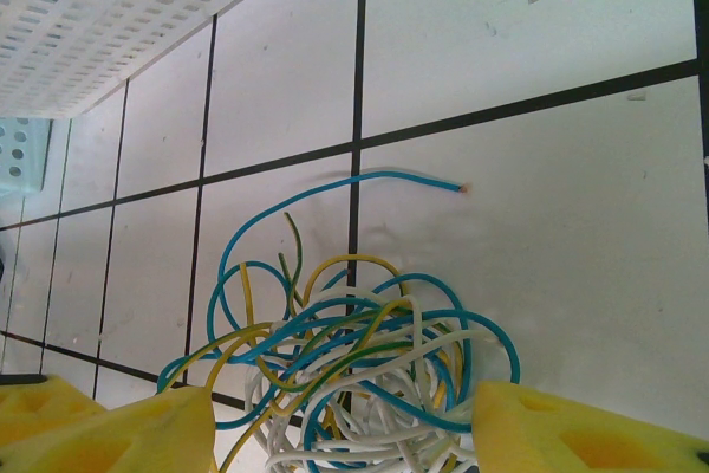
wrist camera vertical offset from the gripper axis to the white basket seen at (56, 24)
Measure in centimeters. Roughly is fine. Leave out the unit. Count up as positive.
7
With 12 centimetres more along my pointing direction, would I still be short of the white basket seen at (56, 24)? Yes or no?
Yes.
Tell me whether the white basket seen at (56, 24) is left or right of the end effector.
left
